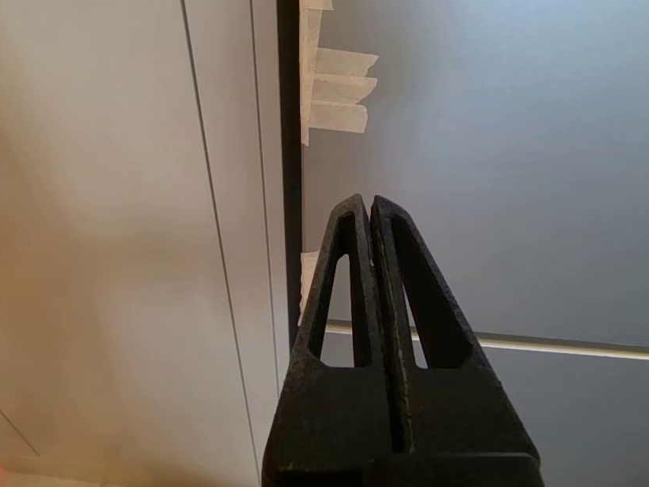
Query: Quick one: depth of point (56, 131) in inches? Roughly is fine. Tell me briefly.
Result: About 18 inches from the camera.
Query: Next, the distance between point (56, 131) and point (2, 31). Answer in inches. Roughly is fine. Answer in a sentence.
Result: I get 4 inches.
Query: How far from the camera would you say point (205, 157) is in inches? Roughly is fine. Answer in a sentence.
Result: Point (205, 157) sits about 18 inches away.
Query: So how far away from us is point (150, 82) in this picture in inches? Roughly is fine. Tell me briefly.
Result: Somewhere near 16 inches.
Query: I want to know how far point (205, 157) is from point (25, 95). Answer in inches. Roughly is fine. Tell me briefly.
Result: About 6 inches apart.
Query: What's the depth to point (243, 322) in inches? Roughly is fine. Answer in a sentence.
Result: The depth is 24 inches.
